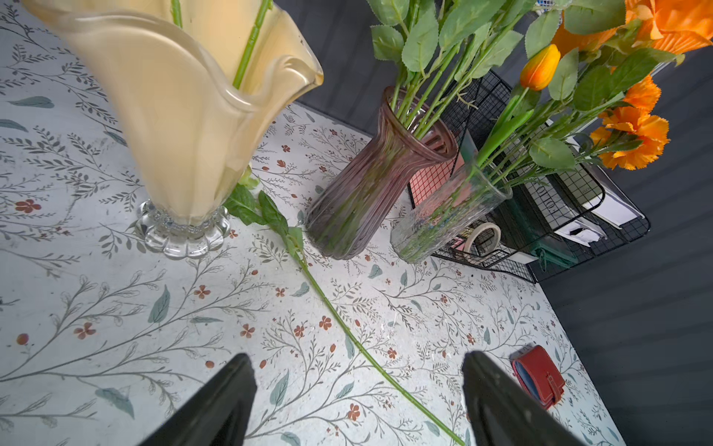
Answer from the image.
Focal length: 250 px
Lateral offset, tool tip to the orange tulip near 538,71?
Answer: 22.0 centimeters to the right
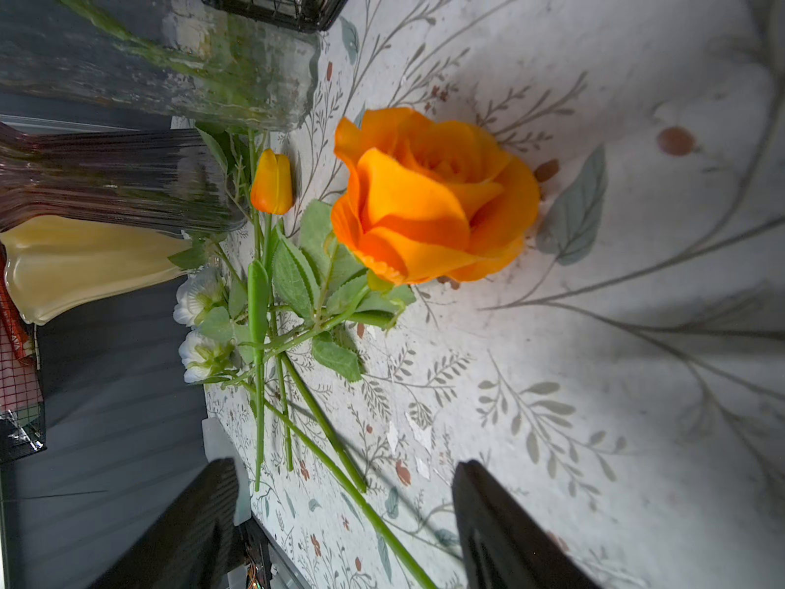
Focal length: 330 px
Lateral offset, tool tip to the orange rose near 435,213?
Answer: 2.4 centimeters to the right
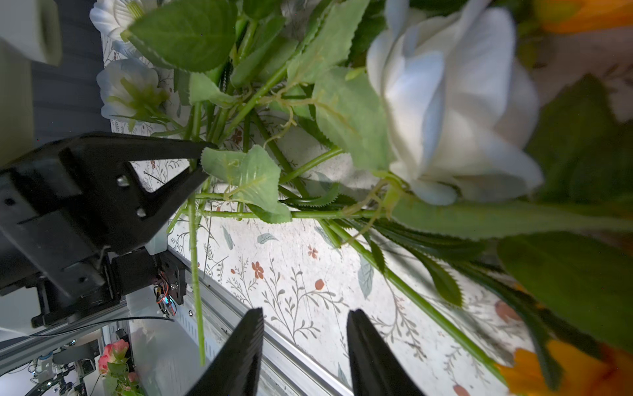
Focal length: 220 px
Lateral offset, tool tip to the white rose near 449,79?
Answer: 4.0 centimeters to the right
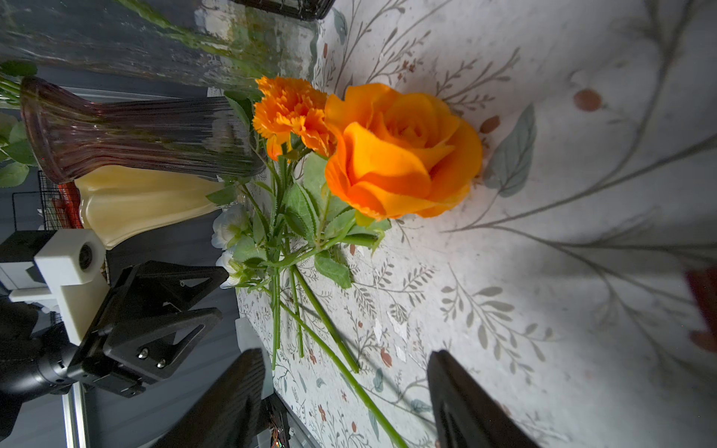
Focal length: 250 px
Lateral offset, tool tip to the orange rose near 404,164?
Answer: 2.0 centimeters to the right
